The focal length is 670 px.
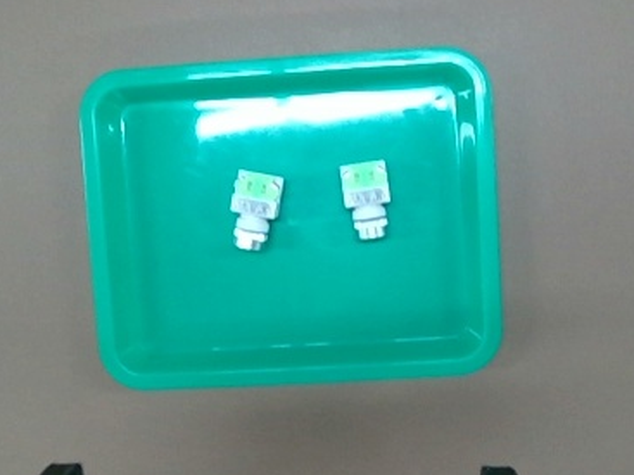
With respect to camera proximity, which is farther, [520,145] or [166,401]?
[166,401]

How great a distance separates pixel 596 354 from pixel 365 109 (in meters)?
0.287

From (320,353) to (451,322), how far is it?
0.115 meters

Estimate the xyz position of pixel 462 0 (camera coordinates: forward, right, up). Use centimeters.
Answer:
(54.9, 12.0, 19.6)

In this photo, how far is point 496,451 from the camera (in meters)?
0.580

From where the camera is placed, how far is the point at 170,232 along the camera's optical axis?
0.576m

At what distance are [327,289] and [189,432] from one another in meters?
0.178

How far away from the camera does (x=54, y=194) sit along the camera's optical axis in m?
0.583

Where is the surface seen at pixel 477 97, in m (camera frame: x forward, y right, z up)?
(0.529, 0.128, 0.111)

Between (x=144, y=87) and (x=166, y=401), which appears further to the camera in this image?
(x=166, y=401)

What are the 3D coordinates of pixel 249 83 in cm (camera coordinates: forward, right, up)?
(55.2, -5.6, 12.7)

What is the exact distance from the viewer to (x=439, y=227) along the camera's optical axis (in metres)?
0.564

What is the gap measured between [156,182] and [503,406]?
0.355 metres

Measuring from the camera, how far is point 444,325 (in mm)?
571

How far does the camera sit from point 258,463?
59.4 cm

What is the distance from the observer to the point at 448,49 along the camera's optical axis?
0.531 metres

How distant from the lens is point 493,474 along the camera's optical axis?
0.472 feet

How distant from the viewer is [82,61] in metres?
0.571

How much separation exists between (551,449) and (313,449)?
0.207 meters

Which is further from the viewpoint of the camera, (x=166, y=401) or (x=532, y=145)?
(x=166, y=401)

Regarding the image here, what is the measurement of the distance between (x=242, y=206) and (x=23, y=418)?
282mm
